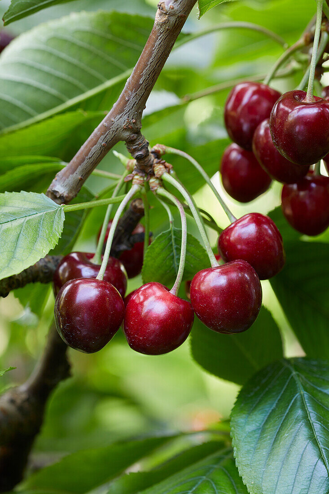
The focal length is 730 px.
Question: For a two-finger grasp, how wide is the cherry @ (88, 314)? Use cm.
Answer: 2.5

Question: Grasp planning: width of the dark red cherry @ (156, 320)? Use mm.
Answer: 24

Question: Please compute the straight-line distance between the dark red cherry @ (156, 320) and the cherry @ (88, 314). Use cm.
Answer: 2.3

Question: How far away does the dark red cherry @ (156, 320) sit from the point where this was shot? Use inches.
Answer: 9.7

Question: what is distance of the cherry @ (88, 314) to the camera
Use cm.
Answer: 24.5

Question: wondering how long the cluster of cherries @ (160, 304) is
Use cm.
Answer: 8.0

